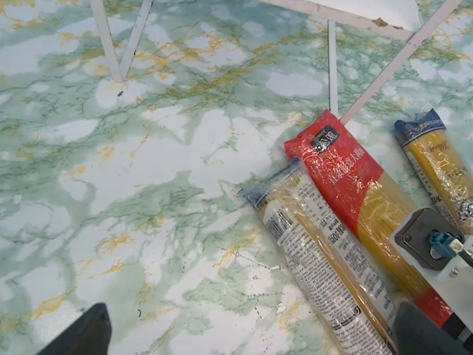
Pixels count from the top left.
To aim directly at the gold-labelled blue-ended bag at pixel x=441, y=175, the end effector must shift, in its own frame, down.
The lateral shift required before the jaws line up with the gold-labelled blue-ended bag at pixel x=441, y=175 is 24 centimeters to the right.
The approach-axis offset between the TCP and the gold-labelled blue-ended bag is 25 centimeters.
